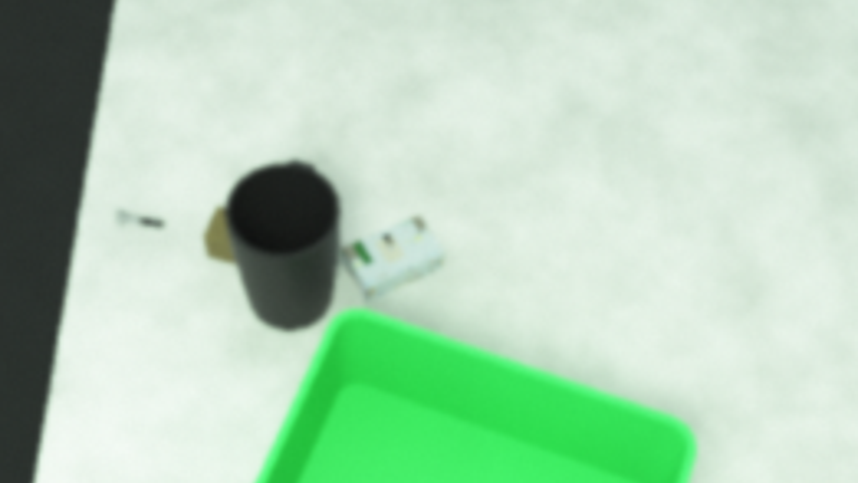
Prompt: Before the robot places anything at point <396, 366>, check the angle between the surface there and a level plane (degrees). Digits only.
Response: 90

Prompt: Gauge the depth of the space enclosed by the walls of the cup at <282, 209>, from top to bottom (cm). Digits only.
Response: 11.4

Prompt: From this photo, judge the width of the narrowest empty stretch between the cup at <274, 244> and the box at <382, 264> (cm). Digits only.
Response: 1.3

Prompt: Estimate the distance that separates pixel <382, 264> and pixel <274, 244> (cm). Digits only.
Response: 8.6

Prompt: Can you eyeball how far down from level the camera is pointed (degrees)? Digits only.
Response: 57

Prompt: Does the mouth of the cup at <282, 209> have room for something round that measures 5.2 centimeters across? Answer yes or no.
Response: yes

